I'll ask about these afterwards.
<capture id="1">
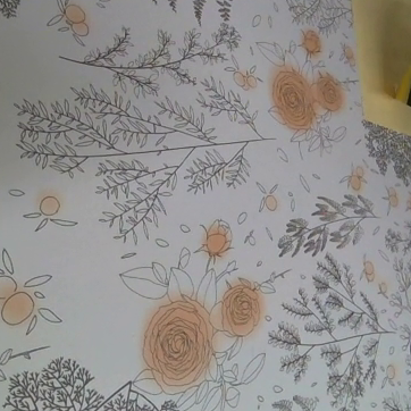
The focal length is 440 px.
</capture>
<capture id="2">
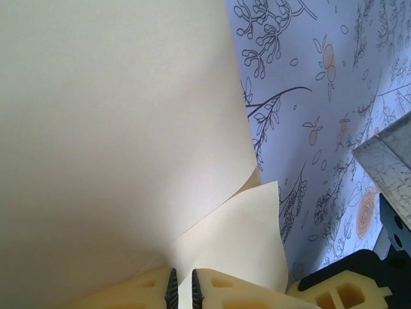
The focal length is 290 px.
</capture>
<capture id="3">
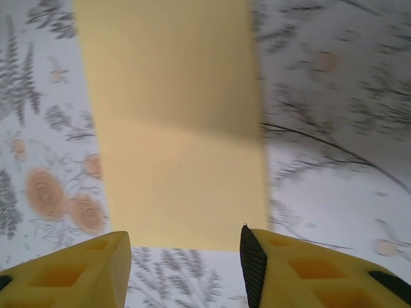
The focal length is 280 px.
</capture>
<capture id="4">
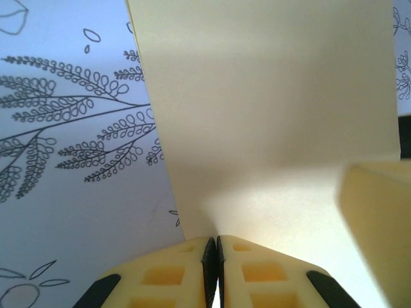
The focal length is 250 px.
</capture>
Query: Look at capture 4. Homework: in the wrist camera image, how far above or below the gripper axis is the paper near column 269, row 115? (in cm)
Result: 4.3 centimetres up
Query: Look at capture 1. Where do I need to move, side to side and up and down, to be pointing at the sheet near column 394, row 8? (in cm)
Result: 19.2 centimetres right / 2.6 centimetres up
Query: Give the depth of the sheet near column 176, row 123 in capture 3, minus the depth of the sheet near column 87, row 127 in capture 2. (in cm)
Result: 8.6 centimetres
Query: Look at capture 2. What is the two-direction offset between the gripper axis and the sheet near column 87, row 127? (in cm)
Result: 2.4 centimetres left / 5.1 centimetres up
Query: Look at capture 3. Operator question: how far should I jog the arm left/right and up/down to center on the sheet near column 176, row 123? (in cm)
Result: 0.5 centimetres left / 1.2 centimetres up
